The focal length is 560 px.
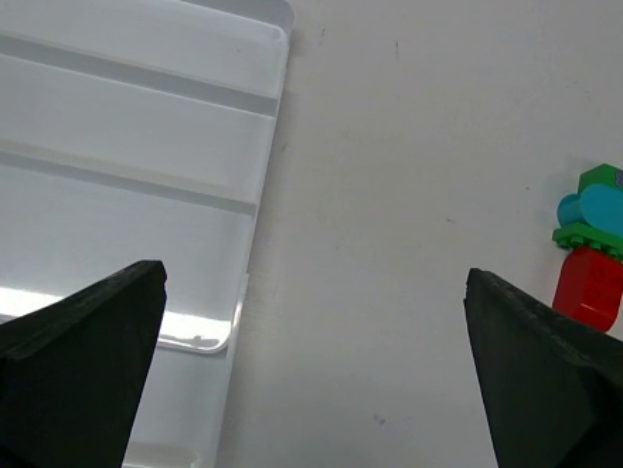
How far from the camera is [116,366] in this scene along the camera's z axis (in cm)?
12.2

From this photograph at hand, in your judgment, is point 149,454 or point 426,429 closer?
point 149,454

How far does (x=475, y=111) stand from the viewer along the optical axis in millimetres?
461

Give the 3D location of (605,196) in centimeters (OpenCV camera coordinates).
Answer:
(23.4, -3.0, 43.1)

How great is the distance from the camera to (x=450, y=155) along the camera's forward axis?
0.449 meters

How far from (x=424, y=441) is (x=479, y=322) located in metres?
0.297

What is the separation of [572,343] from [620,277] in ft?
1.232

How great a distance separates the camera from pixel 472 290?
14.2 cm

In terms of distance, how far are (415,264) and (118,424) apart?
0.326 metres

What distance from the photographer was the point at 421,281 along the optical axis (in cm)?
42.3

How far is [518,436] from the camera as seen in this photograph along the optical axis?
0.106 m

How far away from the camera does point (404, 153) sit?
44.2cm

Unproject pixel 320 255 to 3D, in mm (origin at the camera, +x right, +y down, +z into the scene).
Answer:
(7, 16, 413)

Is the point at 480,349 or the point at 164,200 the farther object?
the point at 164,200

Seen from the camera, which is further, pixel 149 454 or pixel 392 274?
pixel 392 274

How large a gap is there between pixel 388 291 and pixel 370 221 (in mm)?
54

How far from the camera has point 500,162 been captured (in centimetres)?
45.5

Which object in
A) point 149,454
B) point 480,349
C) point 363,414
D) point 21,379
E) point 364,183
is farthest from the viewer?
point 364,183

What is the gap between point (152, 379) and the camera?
1.235 ft

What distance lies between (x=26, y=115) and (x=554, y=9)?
0.455 meters

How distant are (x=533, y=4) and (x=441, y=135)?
167mm

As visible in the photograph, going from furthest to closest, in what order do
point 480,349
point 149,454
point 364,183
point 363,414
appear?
point 364,183
point 363,414
point 149,454
point 480,349

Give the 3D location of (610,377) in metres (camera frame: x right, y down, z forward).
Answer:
(0.041, 0.019, 0.074)
